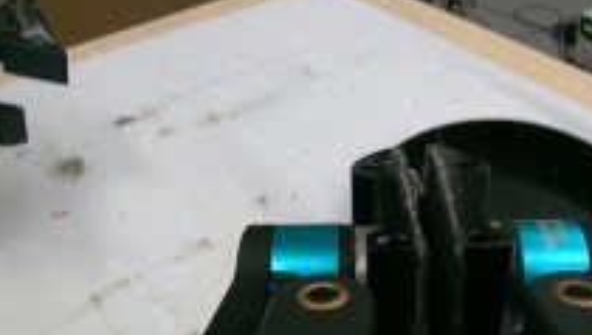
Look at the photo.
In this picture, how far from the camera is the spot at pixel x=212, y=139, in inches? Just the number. 18.8
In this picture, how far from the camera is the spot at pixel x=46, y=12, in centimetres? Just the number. 184.0
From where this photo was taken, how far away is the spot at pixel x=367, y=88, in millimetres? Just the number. 510
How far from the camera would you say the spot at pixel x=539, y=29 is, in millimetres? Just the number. 2042
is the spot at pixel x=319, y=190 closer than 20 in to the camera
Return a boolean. True
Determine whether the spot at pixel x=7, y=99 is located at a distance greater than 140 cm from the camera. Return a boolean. False
